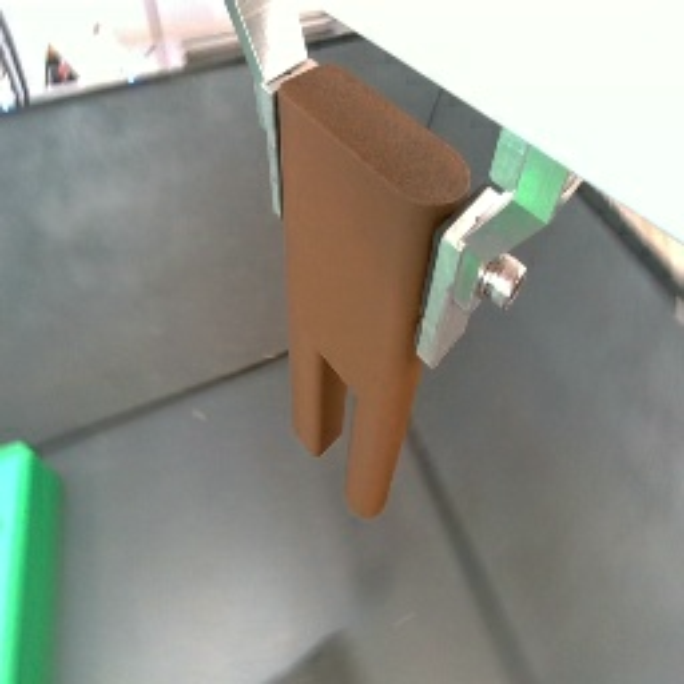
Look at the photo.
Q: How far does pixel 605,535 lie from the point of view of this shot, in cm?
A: Roughly 28.4 cm.
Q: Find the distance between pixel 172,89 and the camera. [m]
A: I'd say 0.366 m.
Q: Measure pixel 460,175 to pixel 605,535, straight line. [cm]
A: I get 26.5 cm.
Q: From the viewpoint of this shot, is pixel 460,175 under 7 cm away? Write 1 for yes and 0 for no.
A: 0
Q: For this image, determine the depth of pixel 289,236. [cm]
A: Roughly 15.9 cm.
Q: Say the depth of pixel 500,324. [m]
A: It's 0.353 m away.
